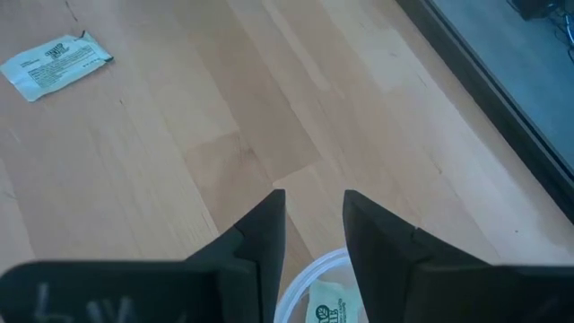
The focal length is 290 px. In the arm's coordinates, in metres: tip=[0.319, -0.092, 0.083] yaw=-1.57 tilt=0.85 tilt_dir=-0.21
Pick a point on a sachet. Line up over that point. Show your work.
Sachet: pixel (327, 309)
Going straight down, the gripper lands at: (270, 251)
Offset right in the picture ≈ 0.038 m
Offset up in the picture ≈ -0.033 m
Picture right, in the arm's axes = (cos(yaw), sin(yaw)) = (cos(-1.57), sin(-1.57)) = (0.001, -1.000)
Picture up, in the arm's axes = (-sin(yaw), cos(yaw)) = (1.000, 0.001)
Move = offset right × picture right + offset up × picture up = 0.038 × (0.001, -1.000) + (-0.033) × (1.000, 0.001) = (-0.033, -0.038) m
Goal = tip + move = (0.319, -0.092) + (-0.033, -0.038) = (0.286, -0.130) m
Distance to move = √((-0.033)² + (-0.038)²) = 0.050 m
Lined up to begin with (within 0.02 m)? 0.050 ≥ 0.02, so no
